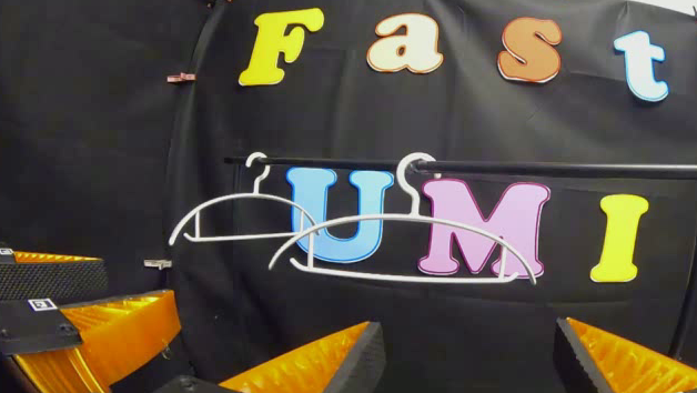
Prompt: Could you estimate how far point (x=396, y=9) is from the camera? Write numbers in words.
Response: One hundred one centimetres.

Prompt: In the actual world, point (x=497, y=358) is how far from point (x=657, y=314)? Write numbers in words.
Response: Fifty-four centimetres.

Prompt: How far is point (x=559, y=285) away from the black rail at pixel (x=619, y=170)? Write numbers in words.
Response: Sixty-nine centimetres.

